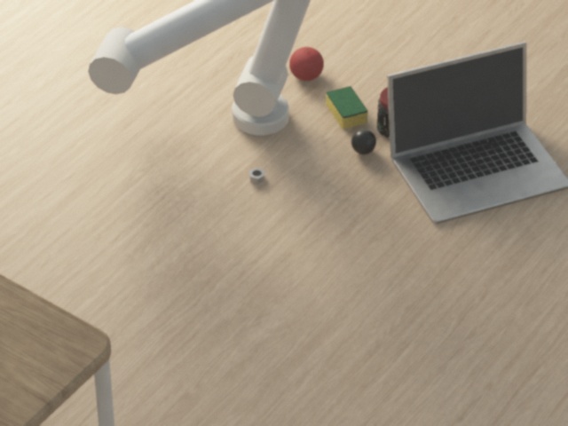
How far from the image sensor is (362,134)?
13.272 ft

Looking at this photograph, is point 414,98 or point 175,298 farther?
point 414,98

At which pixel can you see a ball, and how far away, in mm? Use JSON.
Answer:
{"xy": [363, 141], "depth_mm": 4040}

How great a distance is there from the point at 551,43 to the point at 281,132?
2.392ft

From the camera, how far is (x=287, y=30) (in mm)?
3933

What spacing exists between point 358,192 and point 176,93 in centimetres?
52.8

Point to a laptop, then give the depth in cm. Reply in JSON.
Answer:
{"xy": [468, 135], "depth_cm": 410.4}

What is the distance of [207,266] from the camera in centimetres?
381.7

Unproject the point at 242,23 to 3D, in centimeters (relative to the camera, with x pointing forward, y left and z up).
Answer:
(442.6, 10.0, 45.8)

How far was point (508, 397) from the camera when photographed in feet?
11.692

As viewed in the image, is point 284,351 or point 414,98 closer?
point 284,351

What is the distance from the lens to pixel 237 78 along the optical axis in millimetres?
4272

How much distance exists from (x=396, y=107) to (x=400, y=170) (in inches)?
5.54

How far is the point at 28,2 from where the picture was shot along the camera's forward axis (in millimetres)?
4478

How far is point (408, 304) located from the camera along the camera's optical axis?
3743 mm

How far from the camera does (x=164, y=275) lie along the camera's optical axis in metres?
3.796

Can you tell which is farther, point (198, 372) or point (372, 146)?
point (372, 146)

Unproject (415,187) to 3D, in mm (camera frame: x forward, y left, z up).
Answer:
(3985, -287, 55)

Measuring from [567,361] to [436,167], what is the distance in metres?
0.606
